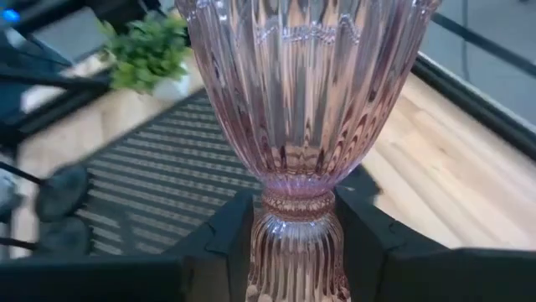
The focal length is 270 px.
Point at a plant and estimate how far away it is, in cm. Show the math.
Location: (146, 50)
Edge pixels: (141, 20), (148, 93)
Size in pixels = sqrt((148 - 141)^2 + (93 - 20)^2) = 73 px
Actual size ≈ 11.6 cm
Distance = focal length * actual size / size in pixels = 270 * 11.6 / 73 = 42.9 cm
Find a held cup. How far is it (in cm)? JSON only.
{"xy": [297, 101], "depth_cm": 6.7}
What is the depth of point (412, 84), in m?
0.417
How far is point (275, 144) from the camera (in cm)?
7.5
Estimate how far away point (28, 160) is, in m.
0.564
